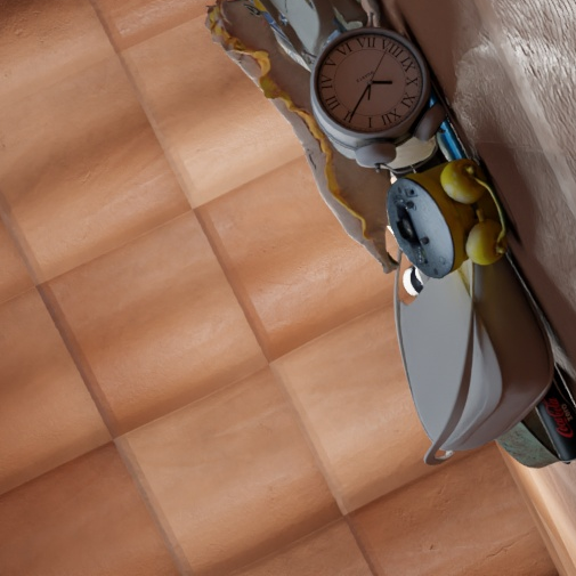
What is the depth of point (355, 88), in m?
1.224
